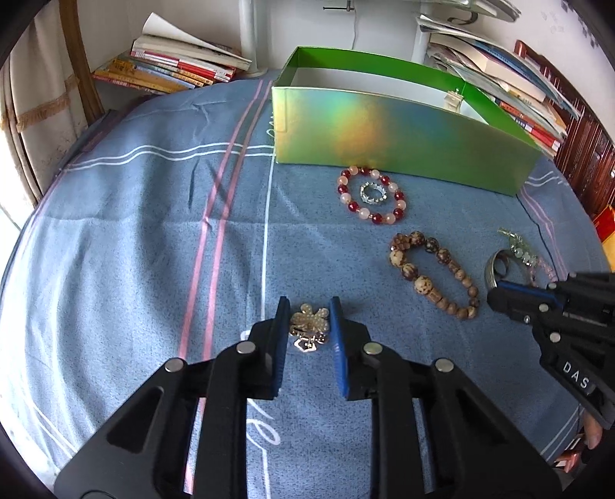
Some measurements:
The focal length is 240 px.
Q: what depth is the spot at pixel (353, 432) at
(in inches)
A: Maybe 4 inches.
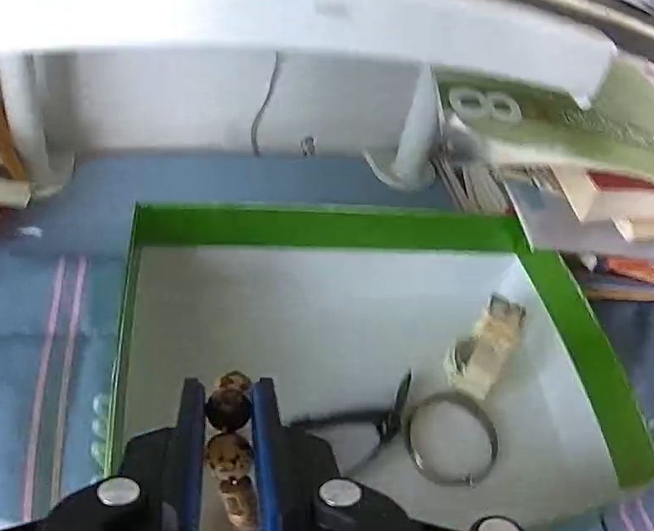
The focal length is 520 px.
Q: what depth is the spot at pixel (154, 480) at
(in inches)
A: Maybe 3 inches.
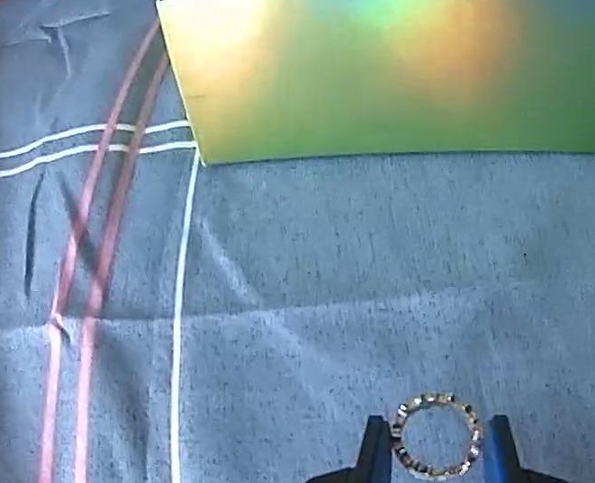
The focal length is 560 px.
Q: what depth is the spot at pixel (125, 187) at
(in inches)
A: Maybe 8 inches.
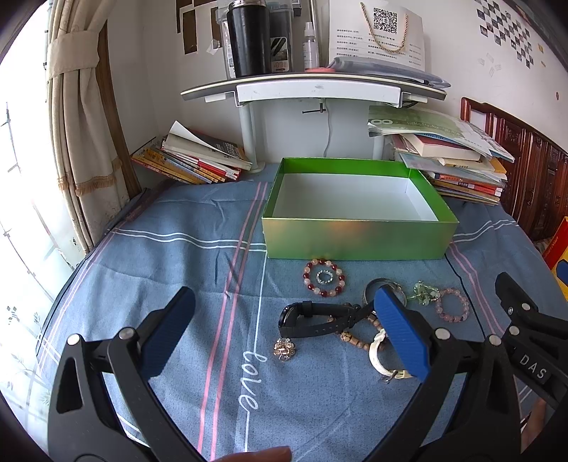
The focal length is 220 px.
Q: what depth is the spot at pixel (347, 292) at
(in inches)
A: Maybe 10 inches.
